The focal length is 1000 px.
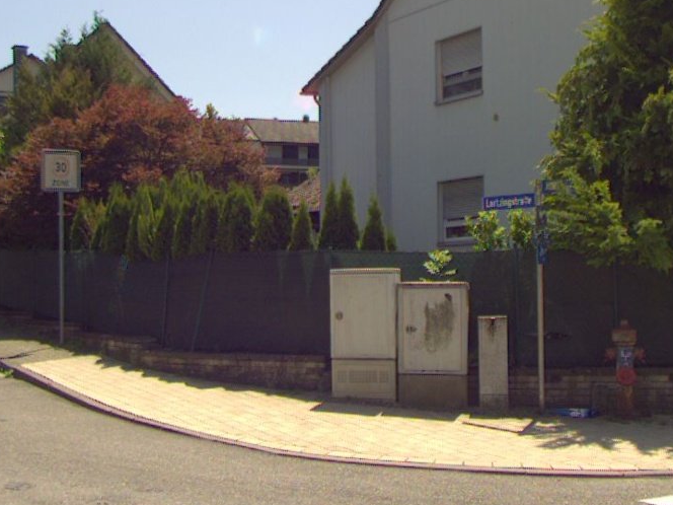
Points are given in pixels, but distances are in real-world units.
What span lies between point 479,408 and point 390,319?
4.44ft

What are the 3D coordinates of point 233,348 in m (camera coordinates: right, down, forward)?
(-1.29, 1.14, 12.33)

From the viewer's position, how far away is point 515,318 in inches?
452

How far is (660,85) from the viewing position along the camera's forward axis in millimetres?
12306

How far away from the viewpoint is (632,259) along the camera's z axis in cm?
1142

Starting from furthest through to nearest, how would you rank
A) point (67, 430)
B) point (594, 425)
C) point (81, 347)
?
1. point (81, 347)
2. point (594, 425)
3. point (67, 430)

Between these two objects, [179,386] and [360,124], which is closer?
[179,386]

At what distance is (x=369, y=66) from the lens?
23.9m

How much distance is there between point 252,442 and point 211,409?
4.70 feet

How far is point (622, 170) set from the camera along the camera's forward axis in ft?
37.8

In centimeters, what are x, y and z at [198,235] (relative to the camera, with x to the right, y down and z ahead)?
(-188, -22, 1336)

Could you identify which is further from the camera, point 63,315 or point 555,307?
point 63,315

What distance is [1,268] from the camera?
2118cm

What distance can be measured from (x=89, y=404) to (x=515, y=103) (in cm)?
1185

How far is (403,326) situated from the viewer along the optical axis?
11166 millimetres

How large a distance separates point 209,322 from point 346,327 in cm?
252

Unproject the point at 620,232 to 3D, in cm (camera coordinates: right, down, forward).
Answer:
(293, -19, 1057)

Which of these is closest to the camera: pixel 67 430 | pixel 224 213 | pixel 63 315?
pixel 67 430

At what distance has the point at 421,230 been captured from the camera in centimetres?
2233

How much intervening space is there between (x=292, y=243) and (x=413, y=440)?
156 inches

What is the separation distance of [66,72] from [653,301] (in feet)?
53.8

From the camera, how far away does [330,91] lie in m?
25.4

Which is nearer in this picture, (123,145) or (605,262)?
(605,262)
